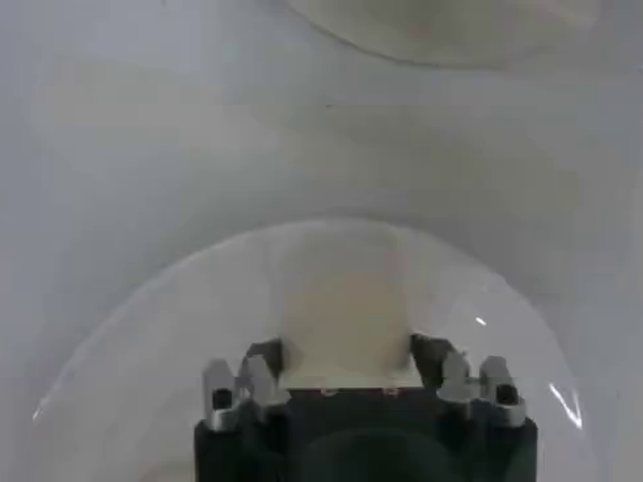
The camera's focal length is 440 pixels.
spatial distance the point at 576,50 to the plate bun at 345,322 ... 232mm
spatial distance the point at 81,22 to the point at 508,42 ... 240mm
spatial distance the point at 562,413 to the point at 56,159 ... 309mm
spatial distance the point at 256,332 to the point at 58,178 ... 122mm
